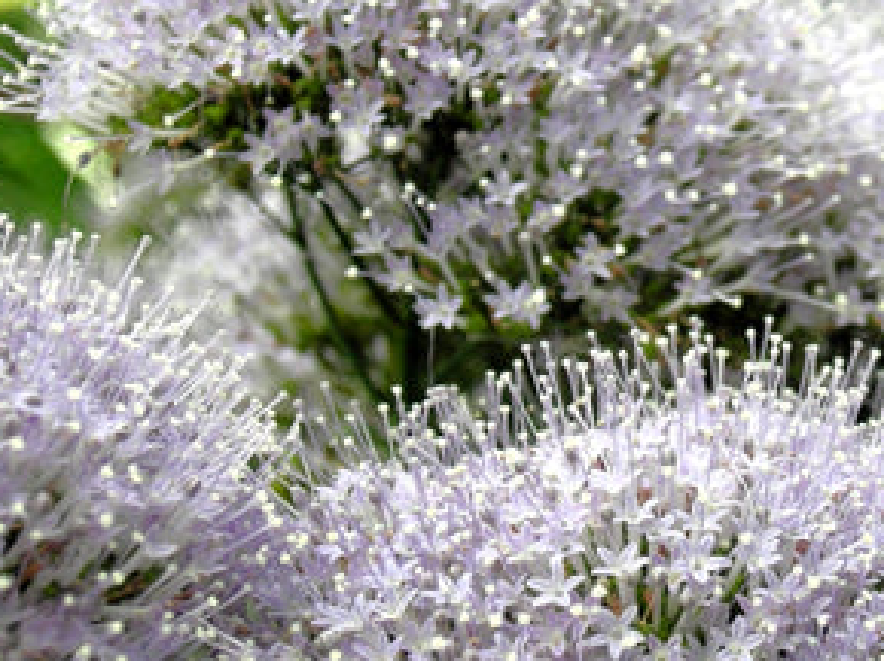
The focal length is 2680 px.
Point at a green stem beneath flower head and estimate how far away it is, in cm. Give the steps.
Location: (327, 303)
Edge pixels: (288, 190), (376, 403)
Size in pixels = sqrt((376 - 288)**2 + (403 - 190)**2) = 230 px
Actual size ~ 2.1 cm
Depth = focal length * actual size / size in pixels = 2680 * 2.1 / 230 = 24.5 cm
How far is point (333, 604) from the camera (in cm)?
19.8
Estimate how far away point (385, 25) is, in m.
0.228
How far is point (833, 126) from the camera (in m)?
0.250
